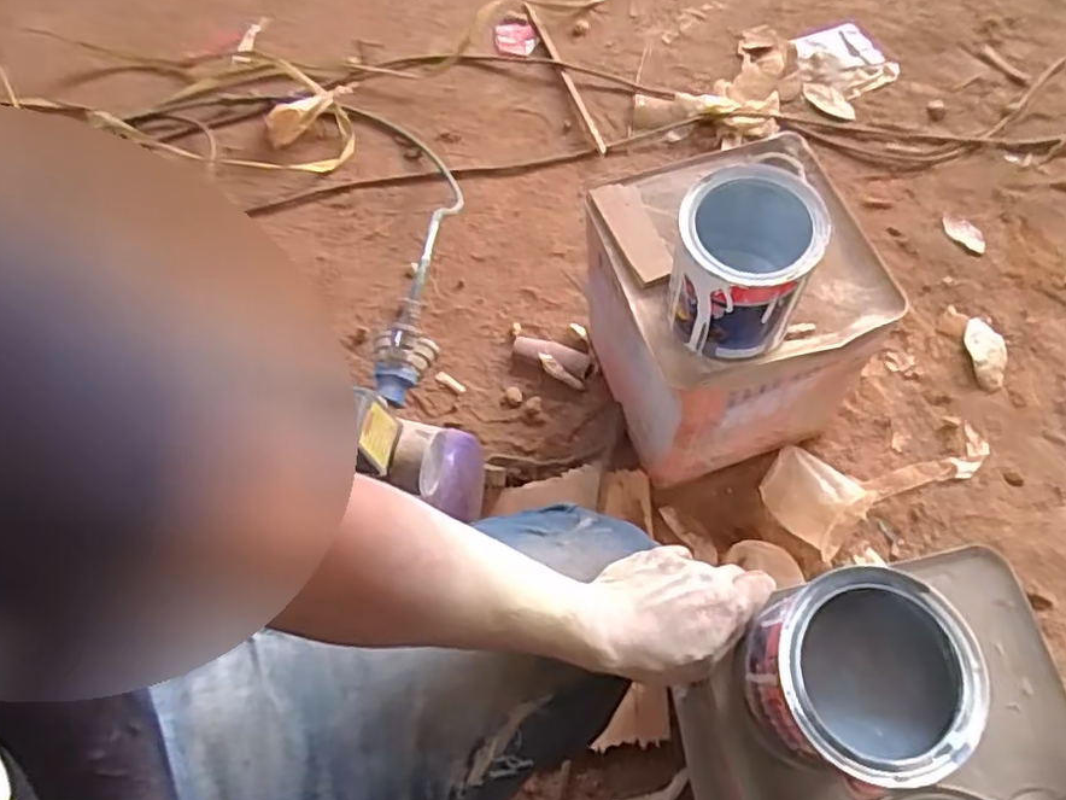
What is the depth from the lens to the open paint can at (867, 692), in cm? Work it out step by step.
Opposite edges: (743, 678), (989, 679)
Physical size across the line of sight ≈ 14.7 cm
Apparent size = √((989 − 743)² + (679 − 678)²) = 246 px
Focal length ≈ 740 px
Distance from the camera = focal length × physical size ÷ apparent size = 740 × 14.7 ÷ 246 = 44.2 cm
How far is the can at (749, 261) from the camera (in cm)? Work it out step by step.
Opposite edges: (747, 163), (747, 359)
Physical size across the line of sight ≈ 15.8 cm
Apparent size = 359 − 163 = 196 px
Distance from the camera = focal length × physical size ÷ apparent size = 740 × 15.8 ÷ 196 = 59.7 cm
